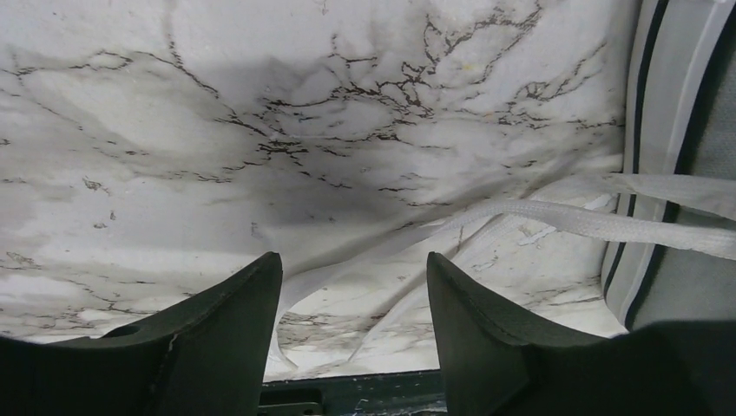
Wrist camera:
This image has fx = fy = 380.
How far is point 123,219 from me, looking through this camera? Answer in a sentence. Its depth is about 5.3 in.
How far is point 187,231 from me, looking through this camera? Answer in a sentence. Its depth is about 5.6 in.
How far is point 667,169 from me, looking through this camera? Answer in a sentence. Its depth is about 4.3 in.
How far is point 568,264 from me, looking through this camera? Answer in a sentence. Its depth is about 7.2 in.
How far is point 312,315 from me, looking through this camera? Answer in a sentence. Its depth is about 7.5 in.
How far is point 506,276 from me, looking through this camera? Answer in a sentence. Its depth is about 7.3 in.
